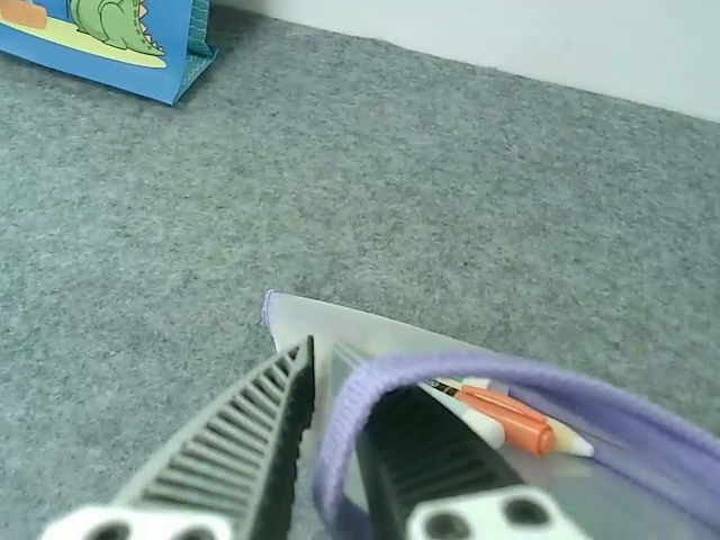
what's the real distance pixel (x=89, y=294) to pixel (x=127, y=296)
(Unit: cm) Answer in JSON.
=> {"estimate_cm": 2.2}
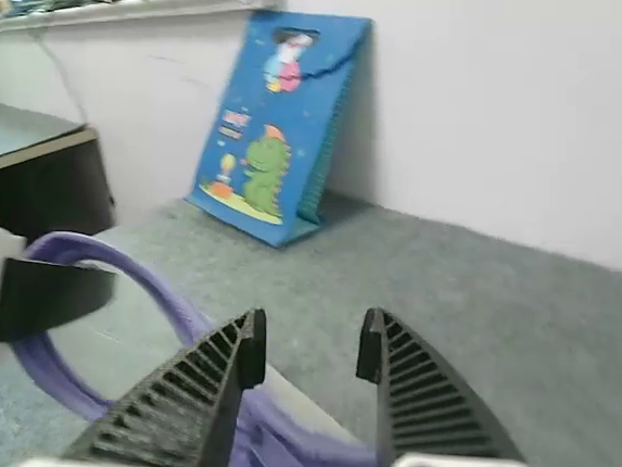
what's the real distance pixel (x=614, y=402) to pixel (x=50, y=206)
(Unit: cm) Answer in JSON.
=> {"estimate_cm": 127.0}
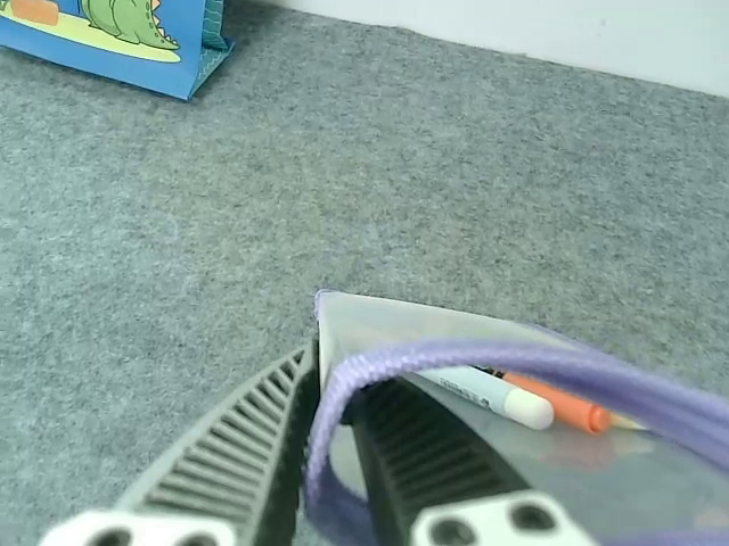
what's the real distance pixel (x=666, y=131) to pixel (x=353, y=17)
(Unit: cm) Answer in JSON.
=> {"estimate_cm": 27.6}
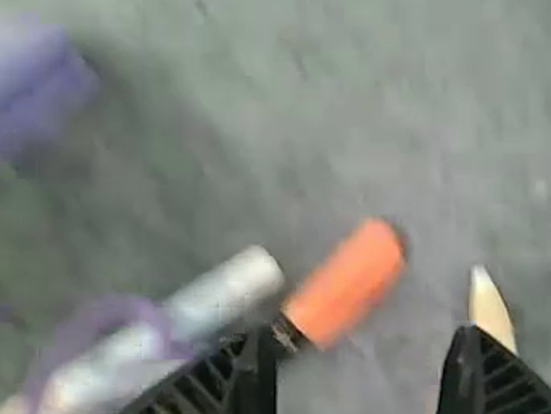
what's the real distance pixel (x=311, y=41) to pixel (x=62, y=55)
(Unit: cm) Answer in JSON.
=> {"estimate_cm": 8.5}
